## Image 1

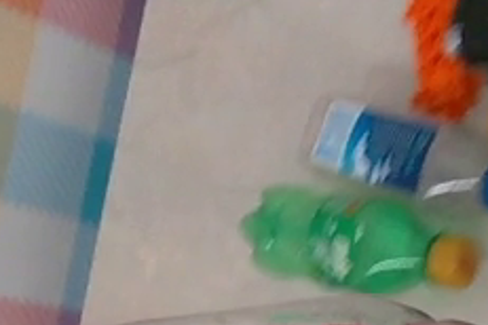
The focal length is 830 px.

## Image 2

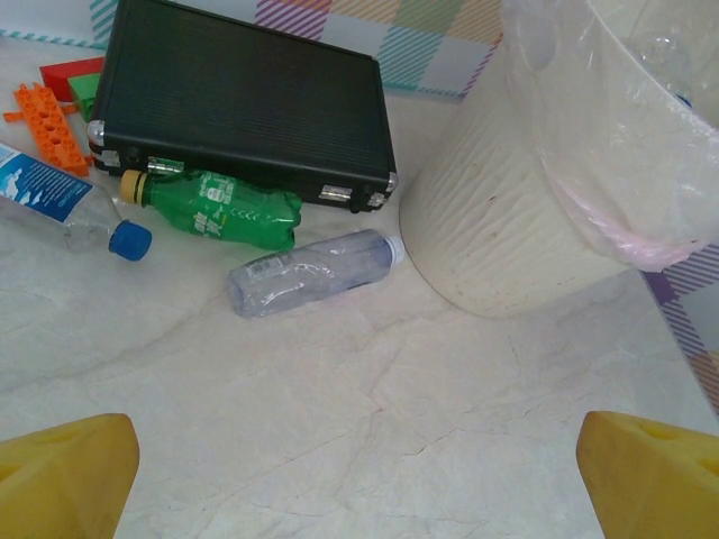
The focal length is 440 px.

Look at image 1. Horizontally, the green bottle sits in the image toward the right.
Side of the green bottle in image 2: left.
